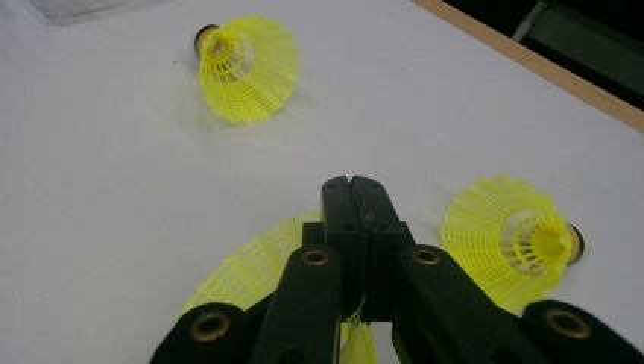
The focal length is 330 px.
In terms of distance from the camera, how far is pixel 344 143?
0.223m

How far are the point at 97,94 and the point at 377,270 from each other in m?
0.212

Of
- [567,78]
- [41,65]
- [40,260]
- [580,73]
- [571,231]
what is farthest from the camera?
[580,73]

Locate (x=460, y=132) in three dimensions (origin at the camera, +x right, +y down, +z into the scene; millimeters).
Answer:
(109, -39, 255)

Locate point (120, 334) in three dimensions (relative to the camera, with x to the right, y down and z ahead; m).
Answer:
(-0.083, 0.063, 0.135)

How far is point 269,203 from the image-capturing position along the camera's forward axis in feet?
0.606

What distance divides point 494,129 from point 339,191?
0.213m

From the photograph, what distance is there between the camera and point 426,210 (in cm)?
20.4

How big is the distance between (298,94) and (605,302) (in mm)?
233

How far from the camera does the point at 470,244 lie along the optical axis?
0.188 meters

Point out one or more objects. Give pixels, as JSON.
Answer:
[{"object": "yellow shuttlecock", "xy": [251, 276]}]

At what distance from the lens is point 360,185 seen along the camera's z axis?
4.30 inches

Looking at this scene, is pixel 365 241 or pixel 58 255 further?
pixel 58 255

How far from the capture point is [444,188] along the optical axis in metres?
0.218

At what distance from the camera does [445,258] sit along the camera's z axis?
0.073 m

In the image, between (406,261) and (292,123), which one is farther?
(292,123)

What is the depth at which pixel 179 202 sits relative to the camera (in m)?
0.174

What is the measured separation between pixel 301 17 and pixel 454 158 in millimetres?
191
